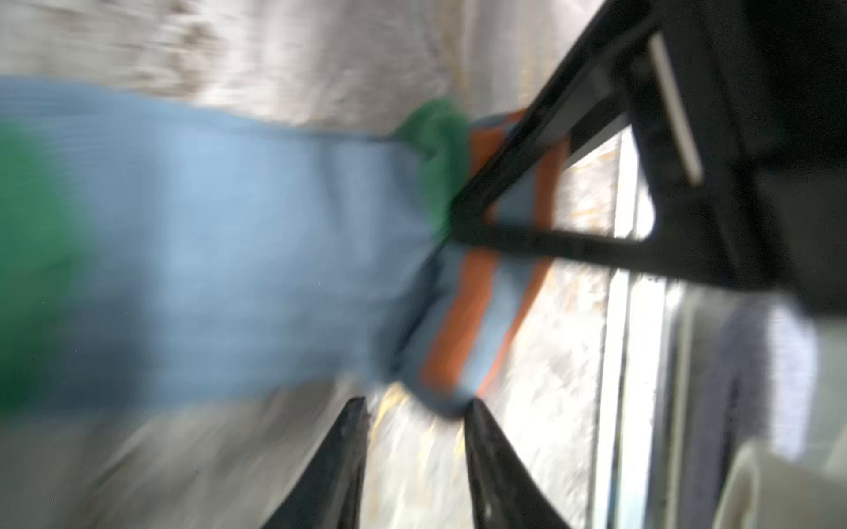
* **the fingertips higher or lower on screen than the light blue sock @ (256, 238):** lower
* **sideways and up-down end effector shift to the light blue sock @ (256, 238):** left: 57 millimeters, up: 43 millimeters
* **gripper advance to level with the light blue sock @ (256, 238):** 37 millimeters
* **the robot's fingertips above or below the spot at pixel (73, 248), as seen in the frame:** below
